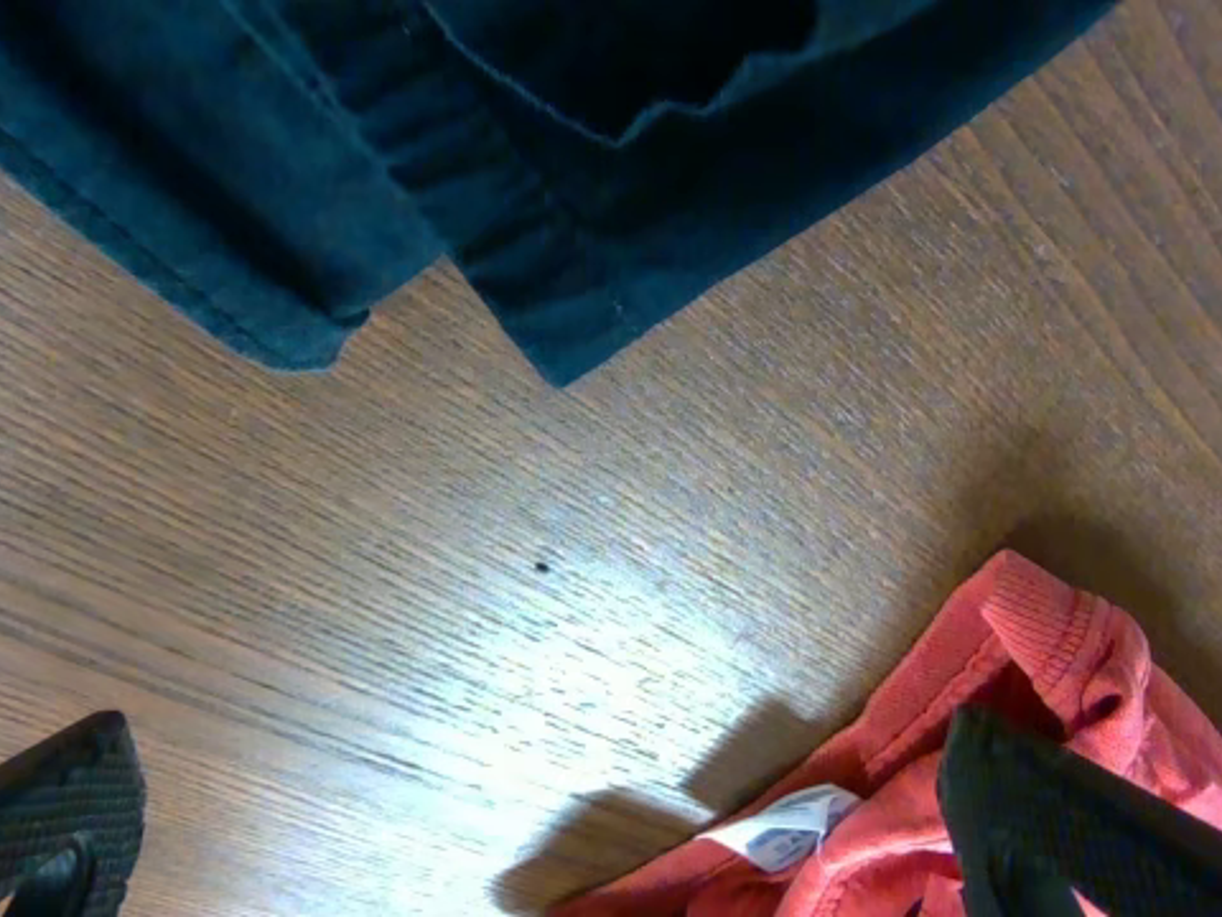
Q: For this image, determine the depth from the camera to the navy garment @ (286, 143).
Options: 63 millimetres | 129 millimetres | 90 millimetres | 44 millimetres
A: 90 millimetres
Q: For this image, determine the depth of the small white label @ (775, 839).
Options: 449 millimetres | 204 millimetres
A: 204 millimetres
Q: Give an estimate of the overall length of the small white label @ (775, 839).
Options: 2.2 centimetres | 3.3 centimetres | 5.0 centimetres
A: 3.3 centimetres
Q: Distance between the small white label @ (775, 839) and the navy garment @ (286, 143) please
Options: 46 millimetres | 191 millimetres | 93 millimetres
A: 191 millimetres
